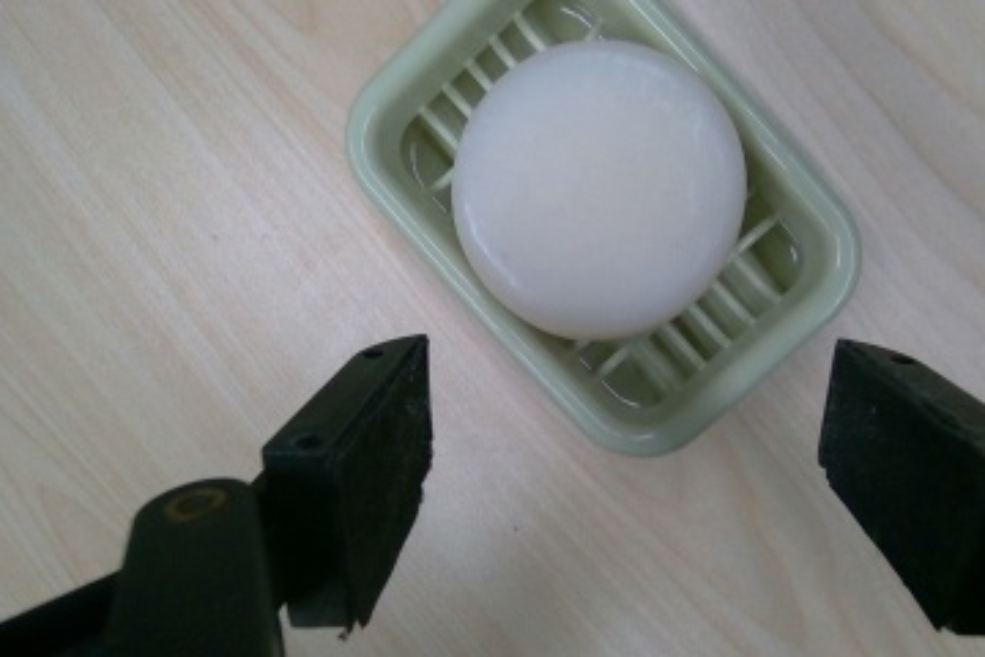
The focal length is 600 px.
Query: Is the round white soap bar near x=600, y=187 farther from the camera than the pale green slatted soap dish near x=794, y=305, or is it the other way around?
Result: Probably the pale green slatted soap dish.
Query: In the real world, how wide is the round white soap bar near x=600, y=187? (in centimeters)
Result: 6 centimeters
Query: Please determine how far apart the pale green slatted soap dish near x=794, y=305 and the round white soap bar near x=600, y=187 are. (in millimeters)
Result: Around 60 millimeters, point to point.
